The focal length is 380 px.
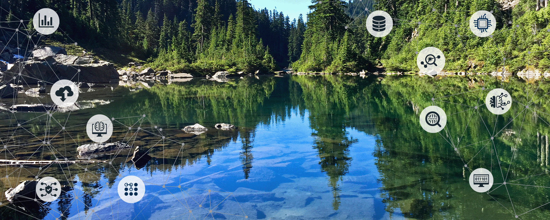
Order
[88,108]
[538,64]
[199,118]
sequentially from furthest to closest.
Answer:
1. [538,64]
2. [88,108]
3. [199,118]

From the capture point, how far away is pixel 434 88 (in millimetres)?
30938

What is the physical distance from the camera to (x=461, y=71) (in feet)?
180

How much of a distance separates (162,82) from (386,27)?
45.1 m

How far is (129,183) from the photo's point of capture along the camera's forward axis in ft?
29.3

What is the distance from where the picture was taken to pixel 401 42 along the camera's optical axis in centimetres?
7556

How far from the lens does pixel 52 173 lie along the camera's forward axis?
964 cm

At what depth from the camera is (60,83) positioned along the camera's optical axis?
42656 mm

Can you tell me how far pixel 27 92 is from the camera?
1357 inches

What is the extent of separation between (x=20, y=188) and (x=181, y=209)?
347 centimetres

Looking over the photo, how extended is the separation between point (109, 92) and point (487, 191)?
111 feet

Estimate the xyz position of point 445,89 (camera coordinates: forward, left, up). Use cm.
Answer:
(2953, -1344, 163)

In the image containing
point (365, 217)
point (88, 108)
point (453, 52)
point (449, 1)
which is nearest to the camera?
point (365, 217)

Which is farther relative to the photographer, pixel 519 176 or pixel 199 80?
pixel 199 80

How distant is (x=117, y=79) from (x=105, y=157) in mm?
49390

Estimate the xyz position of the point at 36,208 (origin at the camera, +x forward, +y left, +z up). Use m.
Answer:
(7.53, 4.79, -1.97)

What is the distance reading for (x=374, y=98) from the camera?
26.0 meters

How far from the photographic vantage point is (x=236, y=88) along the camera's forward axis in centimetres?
3797

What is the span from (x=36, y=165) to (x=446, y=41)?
5530 cm

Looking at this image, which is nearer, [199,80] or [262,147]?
[262,147]

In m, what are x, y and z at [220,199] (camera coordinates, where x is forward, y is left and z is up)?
(7.90, 1.14, -1.89)

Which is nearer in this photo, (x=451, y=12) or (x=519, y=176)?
(x=519, y=176)

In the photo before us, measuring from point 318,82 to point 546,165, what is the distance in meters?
38.2
